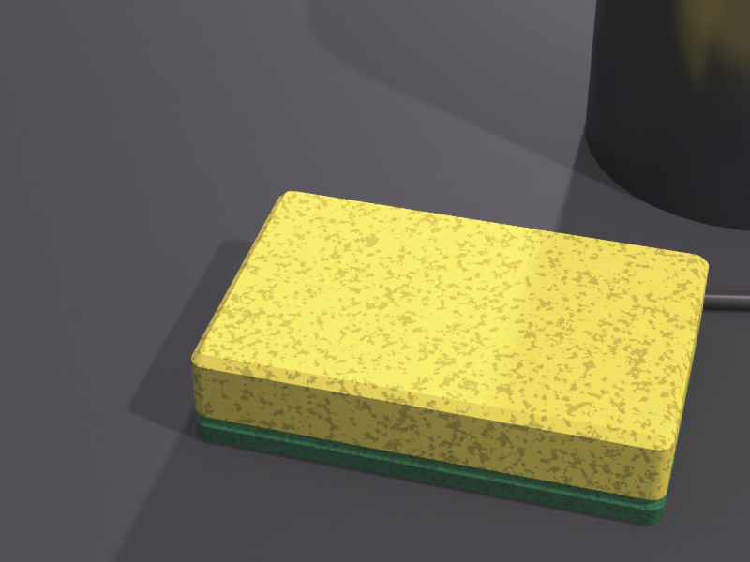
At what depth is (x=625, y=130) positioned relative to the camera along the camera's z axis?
17.92 inches

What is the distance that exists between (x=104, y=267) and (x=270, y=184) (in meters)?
0.054

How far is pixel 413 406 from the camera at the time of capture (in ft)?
1.192

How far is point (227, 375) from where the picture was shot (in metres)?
0.372

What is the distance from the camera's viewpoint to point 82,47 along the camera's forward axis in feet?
1.718

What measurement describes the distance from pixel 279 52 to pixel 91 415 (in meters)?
0.165

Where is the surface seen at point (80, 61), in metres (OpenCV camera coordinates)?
(-0.087, -0.065, 0.517)

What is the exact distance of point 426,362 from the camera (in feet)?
1.217

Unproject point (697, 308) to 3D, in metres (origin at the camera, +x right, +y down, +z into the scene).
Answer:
(0.072, 0.006, 0.388)

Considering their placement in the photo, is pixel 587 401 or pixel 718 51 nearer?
pixel 587 401

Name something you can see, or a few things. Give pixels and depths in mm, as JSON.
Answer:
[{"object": "sponge", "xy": [457, 354], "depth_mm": 373}]

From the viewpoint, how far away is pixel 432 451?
14.55 inches

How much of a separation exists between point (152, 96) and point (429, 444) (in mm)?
176

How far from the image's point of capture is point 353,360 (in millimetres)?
372

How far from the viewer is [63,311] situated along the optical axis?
16.67 inches

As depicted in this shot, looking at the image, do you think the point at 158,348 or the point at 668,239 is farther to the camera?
the point at 668,239

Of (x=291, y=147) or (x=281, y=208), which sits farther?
(x=291, y=147)

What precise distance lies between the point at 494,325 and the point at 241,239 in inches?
3.60
